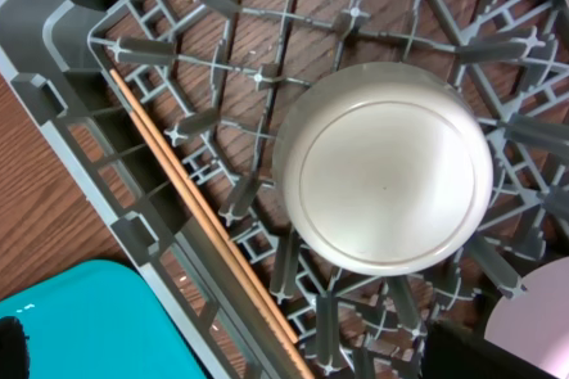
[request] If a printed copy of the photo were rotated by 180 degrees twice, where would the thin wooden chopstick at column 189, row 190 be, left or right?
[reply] Left
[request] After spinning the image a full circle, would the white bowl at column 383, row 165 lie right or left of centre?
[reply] Right
